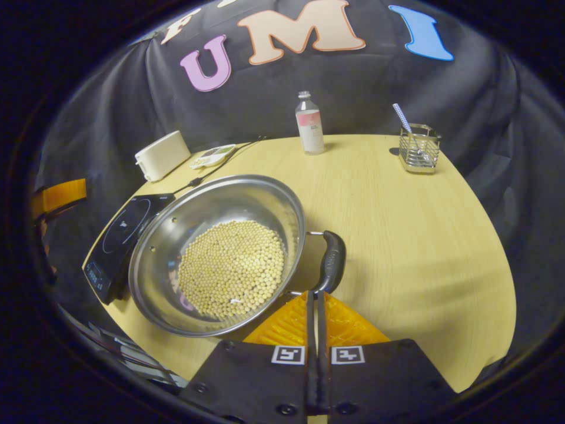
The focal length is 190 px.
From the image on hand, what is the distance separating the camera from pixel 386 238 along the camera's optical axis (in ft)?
0.759

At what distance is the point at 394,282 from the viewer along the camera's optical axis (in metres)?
0.181

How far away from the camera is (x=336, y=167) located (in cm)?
40.5

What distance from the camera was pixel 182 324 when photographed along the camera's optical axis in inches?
6.32

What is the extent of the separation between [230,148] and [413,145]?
0.586 m

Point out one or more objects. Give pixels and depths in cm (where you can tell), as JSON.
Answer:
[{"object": "pot", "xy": [231, 197], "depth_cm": 31.0}, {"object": "cooktop", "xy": [119, 235]}]

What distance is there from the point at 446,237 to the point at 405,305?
5.40 inches

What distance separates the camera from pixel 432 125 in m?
0.410

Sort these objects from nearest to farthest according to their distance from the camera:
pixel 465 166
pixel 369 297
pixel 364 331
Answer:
pixel 364 331
pixel 369 297
pixel 465 166

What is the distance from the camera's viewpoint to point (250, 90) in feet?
1.778

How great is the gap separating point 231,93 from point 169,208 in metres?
0.565

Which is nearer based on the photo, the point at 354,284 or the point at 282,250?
the point at 354,284

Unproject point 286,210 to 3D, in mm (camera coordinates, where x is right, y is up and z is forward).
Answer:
(5, 2, 241)

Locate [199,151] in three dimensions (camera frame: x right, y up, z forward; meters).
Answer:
(-0.408, 0.323, 0.803)

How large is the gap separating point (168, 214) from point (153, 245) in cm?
6.5

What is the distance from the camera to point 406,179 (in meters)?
0.314

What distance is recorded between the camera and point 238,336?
17.1cm

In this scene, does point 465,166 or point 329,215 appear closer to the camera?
point 329,215
